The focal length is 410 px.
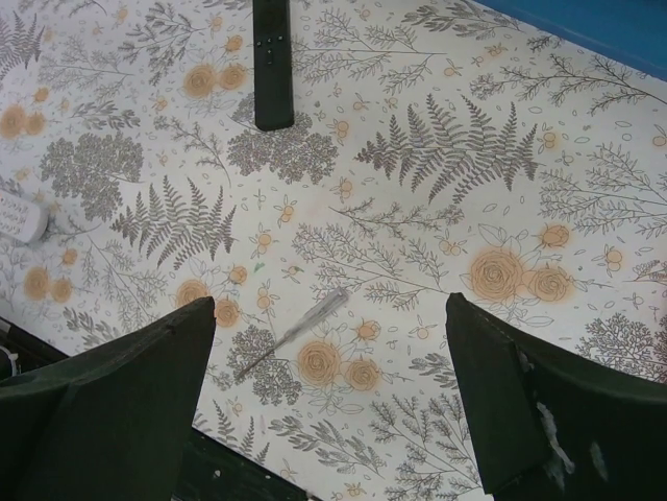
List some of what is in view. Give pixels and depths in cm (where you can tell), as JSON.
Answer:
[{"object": "remote control", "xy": [273, 63], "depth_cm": 40.9}, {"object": "thin clear pointed stick", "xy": [297, 332]}]

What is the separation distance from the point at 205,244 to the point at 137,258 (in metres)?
0.086

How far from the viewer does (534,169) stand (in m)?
0.340

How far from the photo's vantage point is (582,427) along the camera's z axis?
0.227ft

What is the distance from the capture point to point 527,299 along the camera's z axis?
0.329m

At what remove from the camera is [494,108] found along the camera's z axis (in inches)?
13.97

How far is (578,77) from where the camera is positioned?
338mm

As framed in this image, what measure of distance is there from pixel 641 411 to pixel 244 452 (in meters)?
0.383

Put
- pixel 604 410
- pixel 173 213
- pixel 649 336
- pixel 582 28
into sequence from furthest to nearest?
1. pixel 173 213
2. pixel 582 28
3. pixel 649 336
4. pixel 604 410

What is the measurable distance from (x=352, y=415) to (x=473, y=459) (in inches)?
4.06

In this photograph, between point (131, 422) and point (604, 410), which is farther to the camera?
point (131, 422)

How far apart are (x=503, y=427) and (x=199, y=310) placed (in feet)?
0.311

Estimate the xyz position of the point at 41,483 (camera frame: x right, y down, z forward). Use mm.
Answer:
(-46, 36, 64)

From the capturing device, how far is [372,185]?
14.84 inches

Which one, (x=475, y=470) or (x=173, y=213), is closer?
(x=475, y=470)

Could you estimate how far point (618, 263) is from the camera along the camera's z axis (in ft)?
1.030

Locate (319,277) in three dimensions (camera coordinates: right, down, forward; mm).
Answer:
(-13, 20, 380)

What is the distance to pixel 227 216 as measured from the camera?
1.364ft
